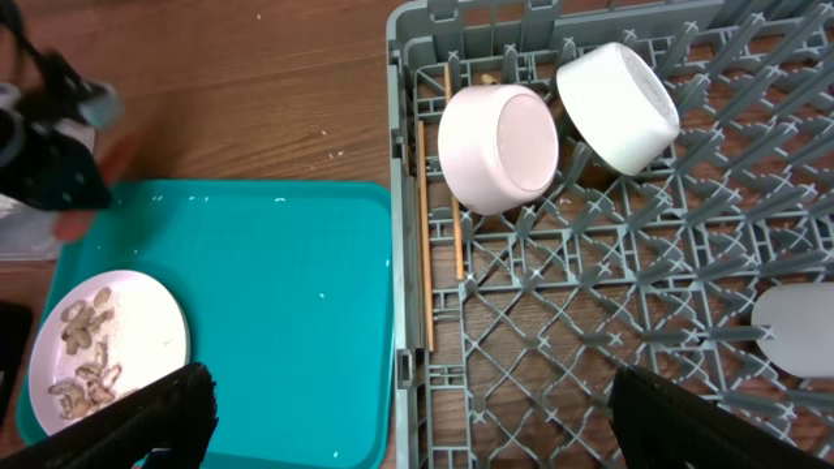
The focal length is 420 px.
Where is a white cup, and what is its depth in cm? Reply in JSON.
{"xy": [497, 137], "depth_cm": 33.0}
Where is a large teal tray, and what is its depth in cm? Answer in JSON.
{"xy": [265, 252], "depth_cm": 47.2}
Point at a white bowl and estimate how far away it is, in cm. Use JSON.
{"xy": [146, 332], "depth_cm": 46.1}
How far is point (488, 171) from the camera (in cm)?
33.4
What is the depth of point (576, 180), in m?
0.431
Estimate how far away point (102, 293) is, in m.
0.483
